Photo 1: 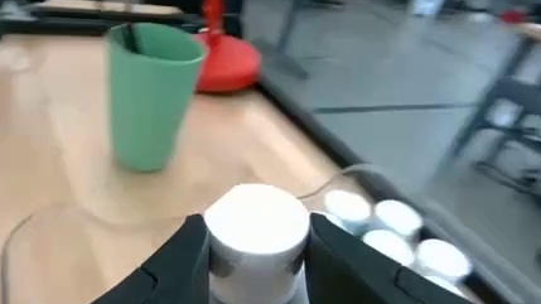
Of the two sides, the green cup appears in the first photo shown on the left.
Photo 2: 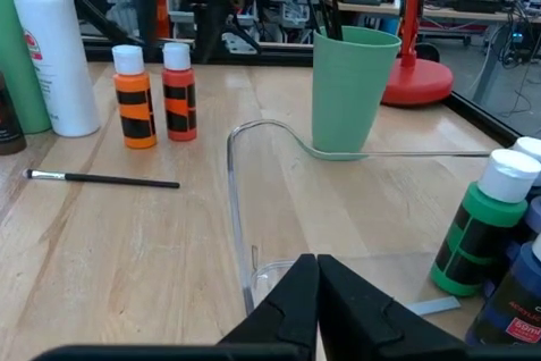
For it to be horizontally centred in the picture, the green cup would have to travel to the left.
